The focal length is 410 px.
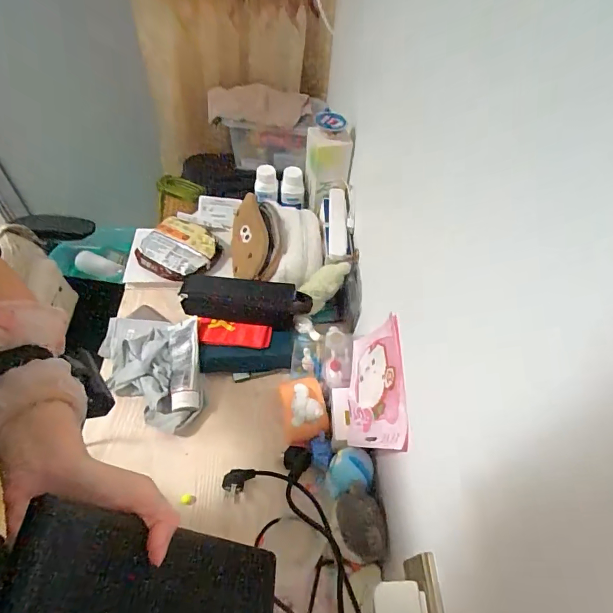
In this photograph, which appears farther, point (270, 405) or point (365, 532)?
point (270, 405)

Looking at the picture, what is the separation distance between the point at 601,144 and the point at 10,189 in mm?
1710

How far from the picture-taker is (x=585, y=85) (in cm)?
49.5

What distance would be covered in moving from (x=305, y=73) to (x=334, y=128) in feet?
2.220

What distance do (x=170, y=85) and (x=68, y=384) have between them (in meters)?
1.065

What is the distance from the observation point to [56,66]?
41.88 inches

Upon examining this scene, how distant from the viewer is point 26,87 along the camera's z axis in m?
1.131

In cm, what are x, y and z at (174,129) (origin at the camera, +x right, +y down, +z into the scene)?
(-39.4, -52.9, 122.2)

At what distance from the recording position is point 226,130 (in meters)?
1.116

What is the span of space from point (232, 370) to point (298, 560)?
0.978 ft

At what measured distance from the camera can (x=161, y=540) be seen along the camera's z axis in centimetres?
28.3

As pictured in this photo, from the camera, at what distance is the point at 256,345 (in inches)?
27.51

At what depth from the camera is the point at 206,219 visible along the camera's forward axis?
3.028 feet

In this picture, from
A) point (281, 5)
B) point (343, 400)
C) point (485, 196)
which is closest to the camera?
point (343, 400)

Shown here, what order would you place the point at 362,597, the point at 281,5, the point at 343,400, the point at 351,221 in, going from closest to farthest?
the point at 362,597 → the point at 343,400 → the point at 351,221 → the point at 281,5

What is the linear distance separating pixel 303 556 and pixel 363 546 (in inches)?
3.91

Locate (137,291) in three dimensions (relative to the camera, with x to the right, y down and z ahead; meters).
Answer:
(-0.333, -0.029, 0.805)

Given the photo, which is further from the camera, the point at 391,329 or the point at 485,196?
the point at 485,196

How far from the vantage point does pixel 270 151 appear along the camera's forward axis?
1.100 meters

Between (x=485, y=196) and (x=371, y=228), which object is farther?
(x=371, y=228)

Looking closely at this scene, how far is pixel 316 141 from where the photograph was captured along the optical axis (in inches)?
30.75

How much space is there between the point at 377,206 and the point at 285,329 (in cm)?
31.5

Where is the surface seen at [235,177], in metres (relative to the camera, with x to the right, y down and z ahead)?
(-0.218, -0.395, 1.251)
